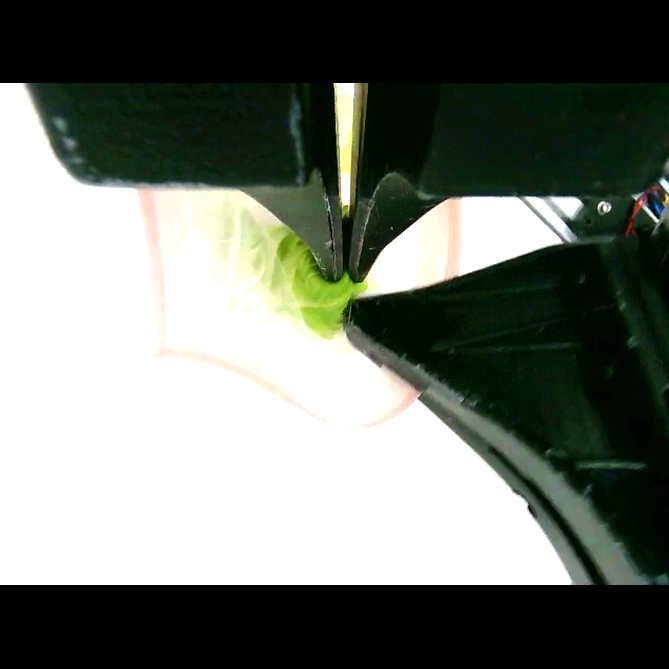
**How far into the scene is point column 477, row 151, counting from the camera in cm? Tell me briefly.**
The depth at point column 477, row 151 is 3.2 cm.

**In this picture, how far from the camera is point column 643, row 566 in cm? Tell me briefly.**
The depth of point column 643, row 566 is 7.1 cm.

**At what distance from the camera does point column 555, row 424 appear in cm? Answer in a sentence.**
The estimated depth of point column 555, row 424 from the camera is 9.4 cm.

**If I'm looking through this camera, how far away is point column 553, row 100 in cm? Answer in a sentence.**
The estimated depth of point column 553, row 100 from the camera is 3.0 cm.

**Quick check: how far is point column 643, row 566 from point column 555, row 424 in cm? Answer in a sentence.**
Between point column 643, row 566 and point column 555, row 424, the distance is 3.0 cm.

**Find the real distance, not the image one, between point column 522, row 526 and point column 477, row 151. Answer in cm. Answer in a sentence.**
The distance from point column 522, row 526 to point column 477, row 151 is 59.2 cm.

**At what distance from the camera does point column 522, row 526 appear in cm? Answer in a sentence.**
The distance between the camera and point column 522, row 526 comes out to 51.2 cm.

